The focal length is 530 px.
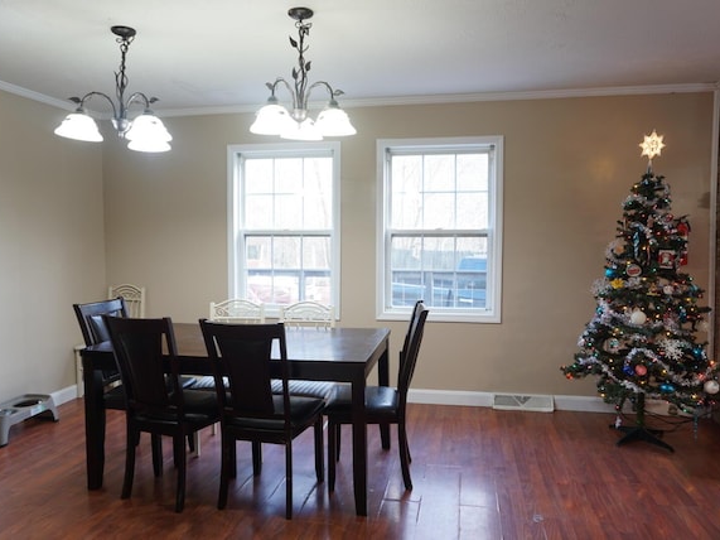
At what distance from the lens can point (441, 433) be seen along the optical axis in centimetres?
371

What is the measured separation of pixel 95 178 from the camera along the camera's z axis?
475cm

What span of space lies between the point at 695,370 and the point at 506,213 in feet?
5.53

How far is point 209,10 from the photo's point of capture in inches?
107

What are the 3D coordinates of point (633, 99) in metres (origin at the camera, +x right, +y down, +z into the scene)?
(2.06, -1.29, 3.99)

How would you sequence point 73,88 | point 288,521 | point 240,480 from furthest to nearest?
1. point 73,88
2. point 240,480
3. point 288,521

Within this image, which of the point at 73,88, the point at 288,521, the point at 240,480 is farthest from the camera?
the point at 73,88

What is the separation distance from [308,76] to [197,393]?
2272 millimetres

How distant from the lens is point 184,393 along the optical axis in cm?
299

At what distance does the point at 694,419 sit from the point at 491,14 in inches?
112

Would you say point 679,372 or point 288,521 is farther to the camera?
point 679,372

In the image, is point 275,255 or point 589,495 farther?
point 275,255

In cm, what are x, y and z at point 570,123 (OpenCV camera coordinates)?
(162, -113, 409)

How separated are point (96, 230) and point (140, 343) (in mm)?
2643

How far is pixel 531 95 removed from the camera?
4110 mm

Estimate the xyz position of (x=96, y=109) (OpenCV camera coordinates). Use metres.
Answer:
(-2.29, -1.40, 4.64)

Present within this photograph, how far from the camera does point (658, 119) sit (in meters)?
3.97

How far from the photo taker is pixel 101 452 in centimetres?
288

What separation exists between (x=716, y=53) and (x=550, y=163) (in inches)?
48.5

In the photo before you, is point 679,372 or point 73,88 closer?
point 679,372

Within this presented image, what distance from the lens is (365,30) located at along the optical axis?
2959 millimetres

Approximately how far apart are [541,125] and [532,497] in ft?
8.97

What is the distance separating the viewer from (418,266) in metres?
4.46
